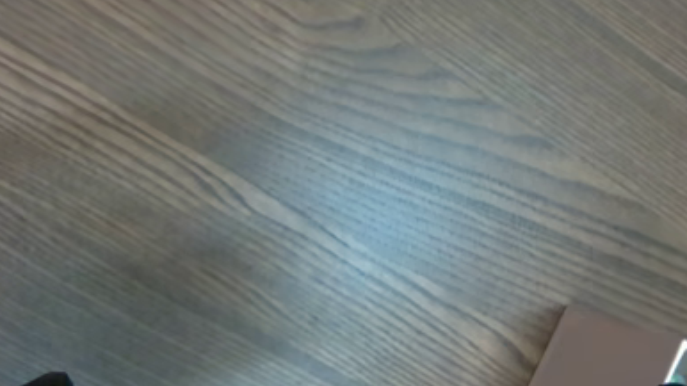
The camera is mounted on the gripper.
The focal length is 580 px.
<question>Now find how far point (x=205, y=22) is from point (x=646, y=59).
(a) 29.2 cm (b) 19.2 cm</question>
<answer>a</answer>
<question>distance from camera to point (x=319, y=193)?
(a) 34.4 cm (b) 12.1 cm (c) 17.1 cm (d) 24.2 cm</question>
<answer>a</answer>
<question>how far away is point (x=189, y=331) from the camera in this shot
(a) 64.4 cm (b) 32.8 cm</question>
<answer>b</answer>
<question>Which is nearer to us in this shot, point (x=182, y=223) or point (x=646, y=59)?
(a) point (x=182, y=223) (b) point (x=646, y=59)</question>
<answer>a</answer>
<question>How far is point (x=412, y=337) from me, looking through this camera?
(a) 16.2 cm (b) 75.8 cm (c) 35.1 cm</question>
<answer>c</answer>
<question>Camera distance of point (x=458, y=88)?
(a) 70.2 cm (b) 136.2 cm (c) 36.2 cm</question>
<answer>c</answer>
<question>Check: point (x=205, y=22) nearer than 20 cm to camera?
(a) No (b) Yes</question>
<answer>a</answer>
